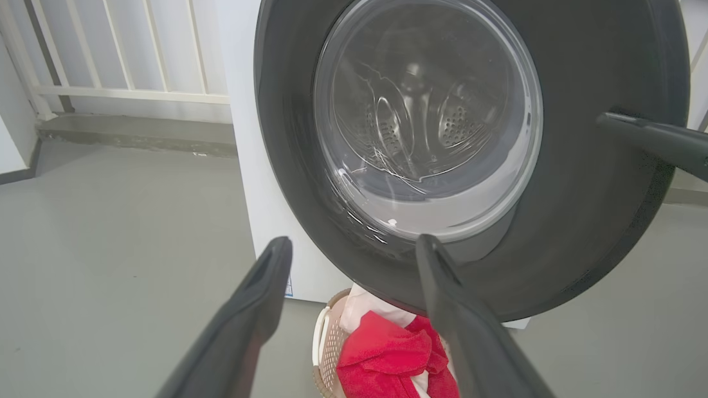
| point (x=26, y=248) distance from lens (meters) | 0.9 |
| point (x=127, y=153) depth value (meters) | 1.6 |
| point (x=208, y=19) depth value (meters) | 1.3 |
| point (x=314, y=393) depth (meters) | 0.6 |
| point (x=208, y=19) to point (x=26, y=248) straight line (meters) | 1.1 |
